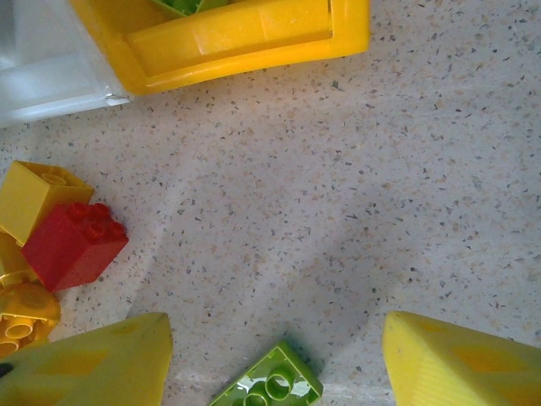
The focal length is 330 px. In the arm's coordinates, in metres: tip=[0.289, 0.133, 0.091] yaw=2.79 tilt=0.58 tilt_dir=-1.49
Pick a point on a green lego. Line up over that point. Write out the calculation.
Green lego: pixel (281, 380)
Spot straight below the gripper: (317, 282)
Error right in the picture: about -0.018 m
Error up in the picture: about -0.048 m
Picture right, in the arm's axes = (cos(yaw), sin(yaw)) = (cos(2.79), sin(2.79)) = (-0.939, 0.344)
Picture up, in the arm's axes = (-sin(yaw), cos(yaw)) = (-0.344, -0.939)
Move = error right * picture right + error up * picture up = -0.018 * (-0.939, 0.344) + (-0.048) * (-0.344, -0.939) = (0.033, 0.039) m
New position = tip + move = (0.289, 0.133) + (0.033, 0.039) = (0.322, 0.172) m
Distance to move = sqrt(0.033^2 + 0.039^2) = 0.051 m
Lined up to begin with (within 0.02 m)? 0.051 >= 0.02, so no
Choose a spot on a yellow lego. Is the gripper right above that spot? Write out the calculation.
Yellow lego: pixel (35, 188)
Spot straight below the gripper: (317, 282)
Error right in the picture: about -0.152 m
Error up in the picture: about 0.051 m
Picture right, in the arm's axes = (cos(yaw), sin(yaw)) = (cos(2.79), sin(2.79)) = (-0.939, 0.344)
Picture up, in the arm's axes = (-sin(yaw), cos(yaw)) = (-0.344, -0.939)
Move = error right * picture right + error up * picture up = -0.152 * (-0.939, 0.344) + 0.051 * (-0.344, -0.939) = (0.125, -0.100) m
New position = tip + move = (0.289, 0.133) + (0.125, -0.100) = (0.414, 0.033) m
Distance to move = sqrt(0.125^2 + (-0.100)^2) = 0.160 m
Lined up (within 0.02 m)? 0.160 >= 0.02, so no
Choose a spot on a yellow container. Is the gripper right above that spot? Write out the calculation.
Yellow container: pixel (156, 52)
Spot straight below the gripper: (317, 282)
Error right in the picture: about -0.066 m
Error up in the picture: about 0.109 m
Picture right, in the arm's axes = (cos(yaw), sin(yaw)) = (cos(2.79), sin(2.79)) = (-0.939, 0.344)
Picture up, in the arm's axes = (-sin(yaw), cos(yaw)) = (-0.344, -0.939)
Move = error right * picture right + error up * picture up = -0.066 * (-0.939, 0.344) + 0.109 * (-0.344, -0.939) = (0.024, -0.125) m
New position = tip + move = (0.289, 0.133) + (0.024, -0.125) = (0.313, 0.008) m
Distance to move = sqrt(0.024^2 + (-0.125)^2) = 0.127 m
Lined up (within 0.02 m)? 0.127 >= 0.02, so no
